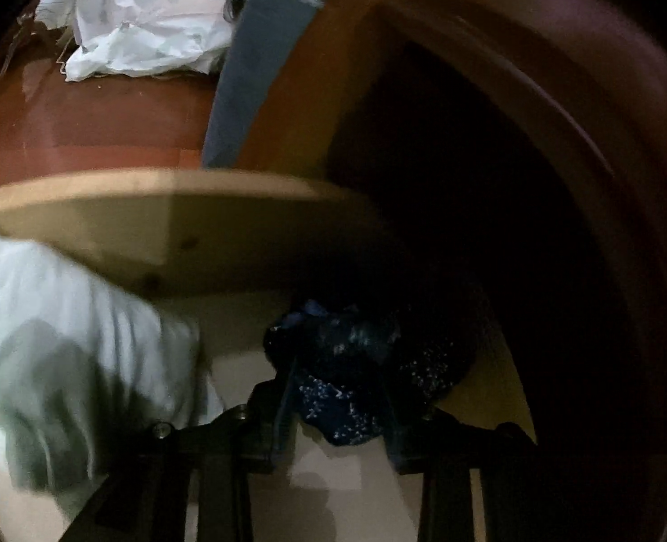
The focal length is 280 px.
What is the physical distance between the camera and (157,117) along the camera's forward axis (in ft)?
1.672

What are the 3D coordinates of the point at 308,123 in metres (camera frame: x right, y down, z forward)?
(-0.010, -0.056, 0.095)

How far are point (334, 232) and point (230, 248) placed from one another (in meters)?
0.050

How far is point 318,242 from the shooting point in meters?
0.136

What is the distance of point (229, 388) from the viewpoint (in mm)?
101

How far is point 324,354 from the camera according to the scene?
0.100 meters

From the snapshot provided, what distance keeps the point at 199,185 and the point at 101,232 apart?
4.1 cm

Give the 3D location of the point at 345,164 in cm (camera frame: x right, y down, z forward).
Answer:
(0.5, -4.6, 11.4)

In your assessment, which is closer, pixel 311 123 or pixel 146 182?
pixel 146 182

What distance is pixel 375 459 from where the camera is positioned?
0.113m

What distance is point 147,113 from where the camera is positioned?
498mm

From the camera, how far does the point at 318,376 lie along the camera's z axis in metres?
0.100

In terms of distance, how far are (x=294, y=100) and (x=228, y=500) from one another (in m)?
0.123

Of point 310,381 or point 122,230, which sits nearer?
point 122,230

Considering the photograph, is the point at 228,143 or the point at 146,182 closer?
the point at 146,182

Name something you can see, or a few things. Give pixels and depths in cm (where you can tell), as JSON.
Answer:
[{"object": "dark blue underwear", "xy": [354, 381], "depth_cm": 10.0}, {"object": "white garment", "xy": [60, 357]}]

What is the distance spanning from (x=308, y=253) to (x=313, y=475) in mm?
107

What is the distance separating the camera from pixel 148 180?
0.070m
